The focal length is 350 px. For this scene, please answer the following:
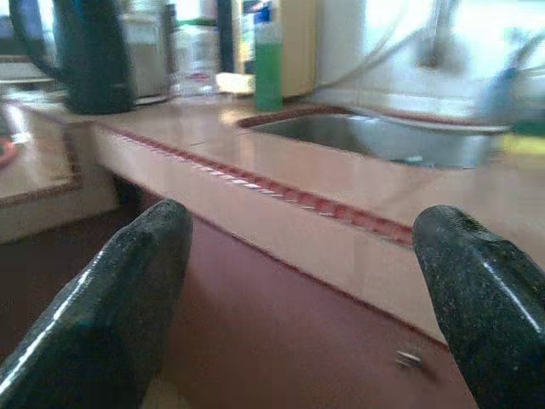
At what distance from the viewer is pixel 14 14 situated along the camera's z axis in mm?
570

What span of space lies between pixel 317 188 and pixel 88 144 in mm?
481

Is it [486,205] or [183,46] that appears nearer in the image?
[486,205]

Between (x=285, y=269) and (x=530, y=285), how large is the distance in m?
0.370

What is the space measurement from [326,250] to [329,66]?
695 mm

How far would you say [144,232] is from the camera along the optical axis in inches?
2.93

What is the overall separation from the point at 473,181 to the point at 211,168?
0.910 feet

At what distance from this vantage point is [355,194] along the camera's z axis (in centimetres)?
31.1

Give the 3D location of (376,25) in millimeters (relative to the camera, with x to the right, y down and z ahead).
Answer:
(234, -390, 764)

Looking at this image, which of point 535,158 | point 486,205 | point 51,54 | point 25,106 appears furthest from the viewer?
point 25,106

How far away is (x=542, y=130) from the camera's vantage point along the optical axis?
0.466m

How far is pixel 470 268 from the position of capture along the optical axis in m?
0.072

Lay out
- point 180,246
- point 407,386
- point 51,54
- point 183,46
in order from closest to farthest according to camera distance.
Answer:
point 180,246, point 407,386, point 51,54, point 183,46

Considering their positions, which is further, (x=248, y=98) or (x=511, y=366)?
(x=248, y=98)

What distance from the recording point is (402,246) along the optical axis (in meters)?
0.247

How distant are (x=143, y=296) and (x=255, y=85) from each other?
27.38 inches

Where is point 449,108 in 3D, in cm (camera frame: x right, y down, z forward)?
(37.1, -19.2, 71.5)

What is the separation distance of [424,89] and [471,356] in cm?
77.4

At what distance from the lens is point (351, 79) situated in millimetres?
840

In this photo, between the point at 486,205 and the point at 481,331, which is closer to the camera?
the point at 481,331

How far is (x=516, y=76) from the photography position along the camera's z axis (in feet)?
1.900

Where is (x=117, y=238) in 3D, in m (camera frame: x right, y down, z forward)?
(-0.033, 0.008, 0.073)

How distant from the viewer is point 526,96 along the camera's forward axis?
21.43 inches
